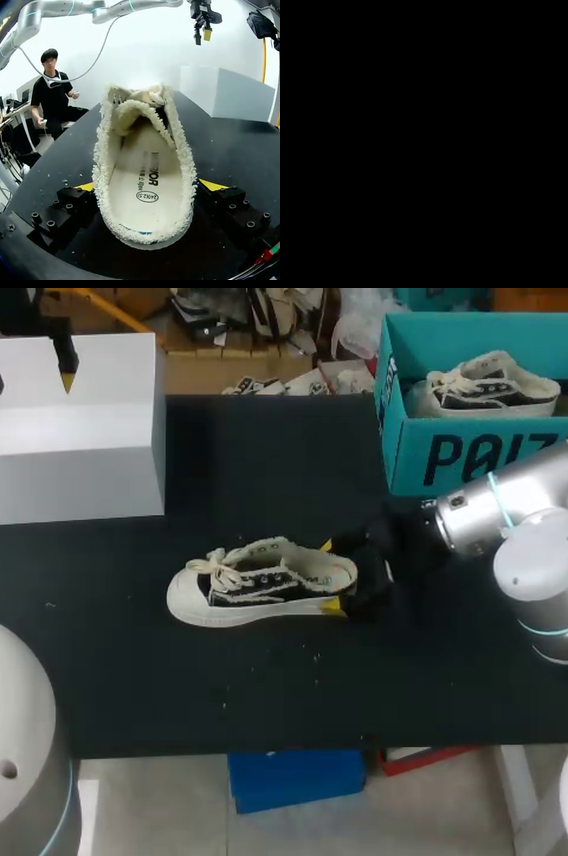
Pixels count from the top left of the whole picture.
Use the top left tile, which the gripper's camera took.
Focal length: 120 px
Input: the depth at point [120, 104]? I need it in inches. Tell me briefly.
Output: About 4.6 inches.
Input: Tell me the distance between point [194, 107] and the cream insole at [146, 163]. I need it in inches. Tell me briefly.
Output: Best guess: 12.8 inches.
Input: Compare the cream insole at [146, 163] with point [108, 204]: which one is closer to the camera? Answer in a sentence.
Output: That would be point [108, 204].
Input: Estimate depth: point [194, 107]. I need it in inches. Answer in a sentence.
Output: It's about 14.4 inches away.
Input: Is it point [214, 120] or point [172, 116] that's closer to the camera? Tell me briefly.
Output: point [172, 116]
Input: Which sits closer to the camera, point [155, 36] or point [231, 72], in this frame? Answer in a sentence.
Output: Point [231, 72] is nearer.
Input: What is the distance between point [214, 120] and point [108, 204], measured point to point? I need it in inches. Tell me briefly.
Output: Roughly 12.1 inches.
